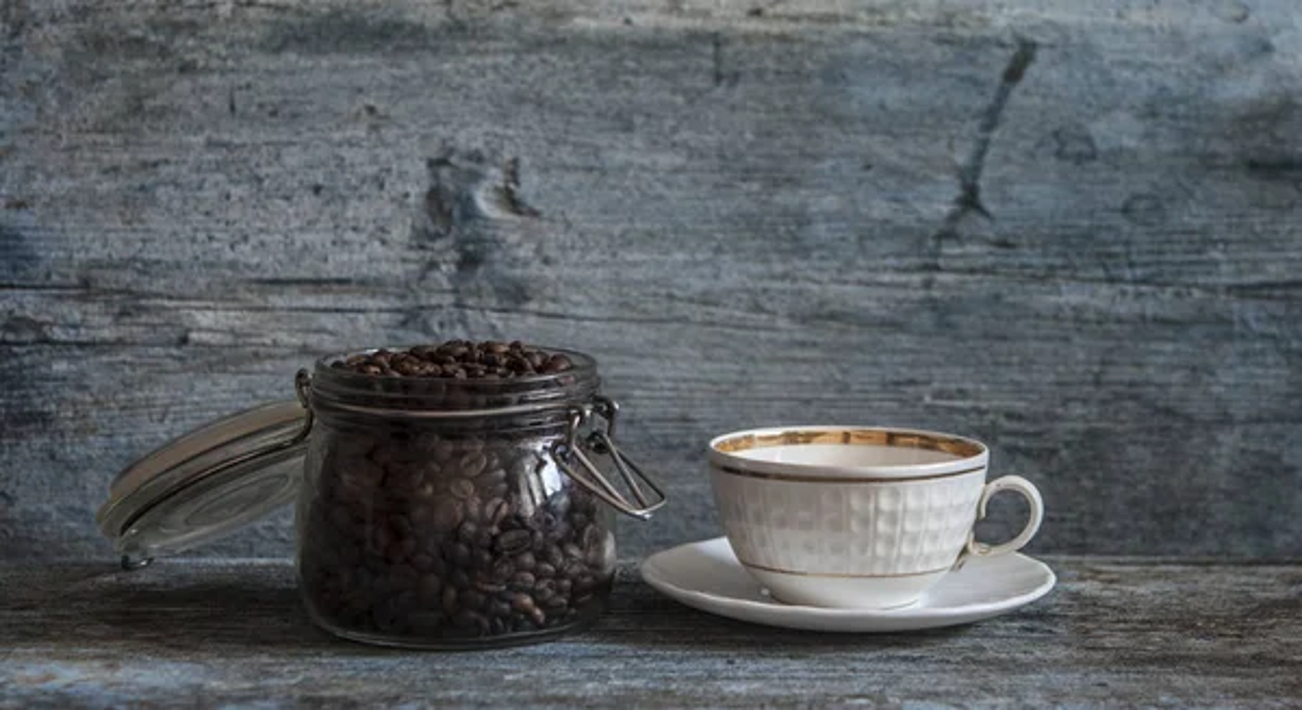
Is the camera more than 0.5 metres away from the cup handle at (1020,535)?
Yes
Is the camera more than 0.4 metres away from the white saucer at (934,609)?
Yes
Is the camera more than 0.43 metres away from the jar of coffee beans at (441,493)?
Yes
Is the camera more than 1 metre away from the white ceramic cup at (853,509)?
No
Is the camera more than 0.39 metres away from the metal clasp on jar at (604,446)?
Yes
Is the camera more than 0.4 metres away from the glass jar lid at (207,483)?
Yes
